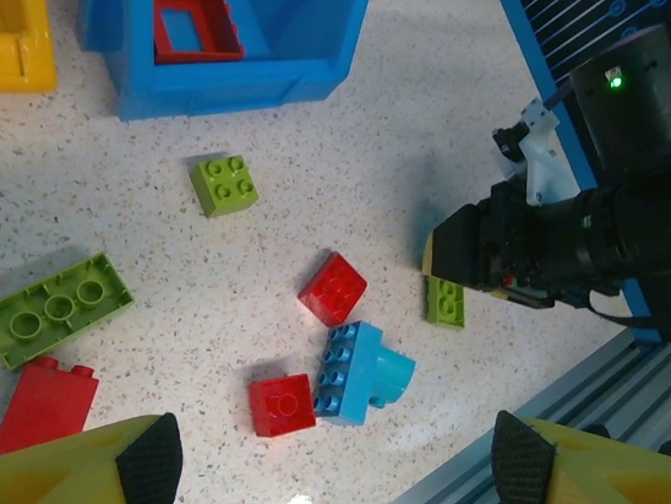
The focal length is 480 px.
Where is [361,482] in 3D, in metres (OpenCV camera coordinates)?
(0.017, 0.153, 0.311)

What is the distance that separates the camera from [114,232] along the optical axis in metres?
0.275

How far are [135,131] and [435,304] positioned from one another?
0.249 metres

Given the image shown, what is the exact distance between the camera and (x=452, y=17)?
1.766ft

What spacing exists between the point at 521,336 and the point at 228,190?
302mm

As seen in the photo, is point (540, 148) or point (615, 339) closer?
point (540, 148)

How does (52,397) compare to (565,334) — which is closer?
(52,397)

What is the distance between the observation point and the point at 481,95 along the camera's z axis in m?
0.524

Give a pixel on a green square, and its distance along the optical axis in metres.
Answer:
[227,185], 0.300 metres

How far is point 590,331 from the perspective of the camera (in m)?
0.505

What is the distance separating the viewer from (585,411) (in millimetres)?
463

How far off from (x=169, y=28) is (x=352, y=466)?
0.323m

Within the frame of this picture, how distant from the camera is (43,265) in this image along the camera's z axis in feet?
0.821

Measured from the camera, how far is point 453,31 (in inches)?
20.93

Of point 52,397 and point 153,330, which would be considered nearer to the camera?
point 52,397

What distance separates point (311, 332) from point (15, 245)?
0.592 feet

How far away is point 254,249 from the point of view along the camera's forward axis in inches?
12.62

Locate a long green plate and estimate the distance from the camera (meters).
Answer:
(53, 310), 0.231 meters

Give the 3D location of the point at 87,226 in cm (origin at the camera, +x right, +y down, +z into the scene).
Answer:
(-14.1, -1.5, 26.8)
